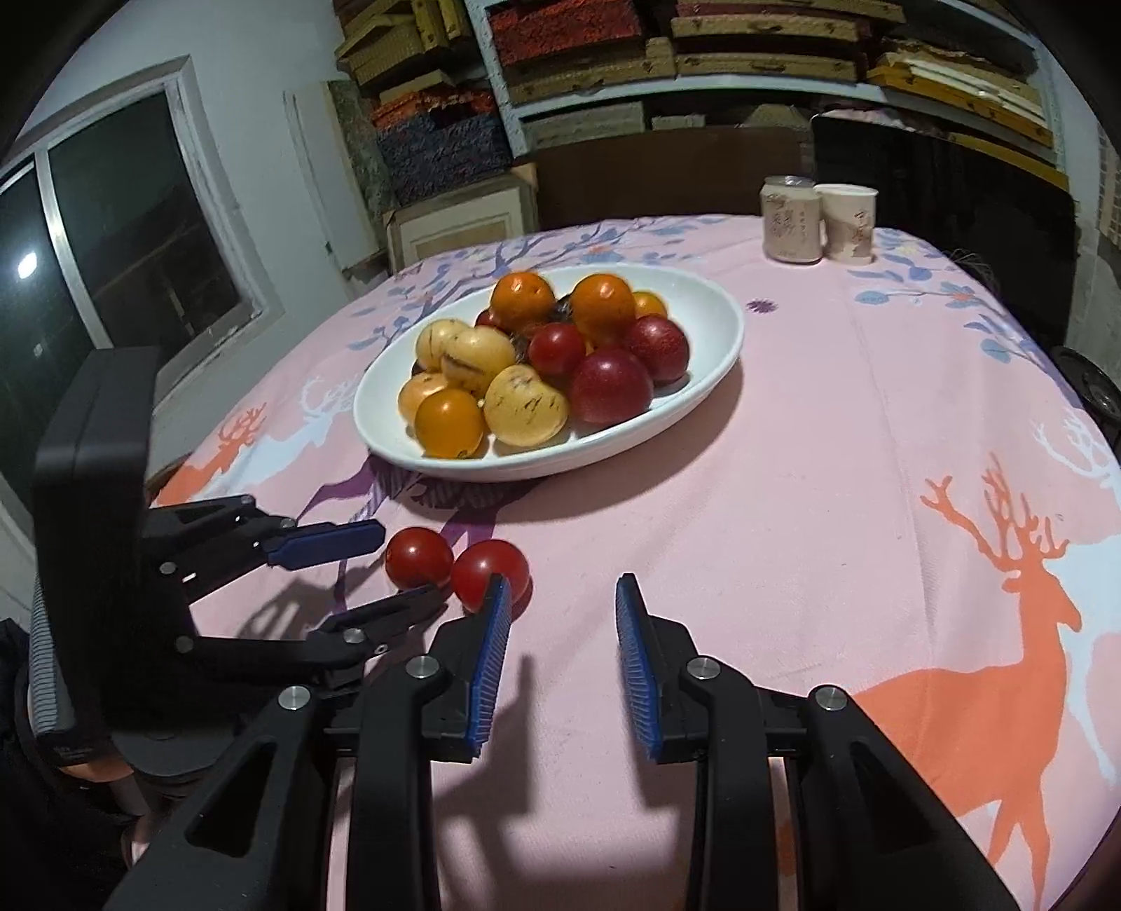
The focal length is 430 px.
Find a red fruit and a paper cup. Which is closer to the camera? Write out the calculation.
Red fruit: pixel (613, 390), depth ≈ 19.7 cm
Paper cup: pixel (846, 204), depth ≈ 29.9 cm
Compare the depths: 19.7 < 29.9
Answer: red fruit
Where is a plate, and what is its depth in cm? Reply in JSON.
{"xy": [702, 308], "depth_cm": 27.1}
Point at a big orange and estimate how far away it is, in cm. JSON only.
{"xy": [601, 298], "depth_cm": 22.4}
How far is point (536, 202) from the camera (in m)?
1.196
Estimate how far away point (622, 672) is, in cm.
13.9
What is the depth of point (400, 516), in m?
0.224
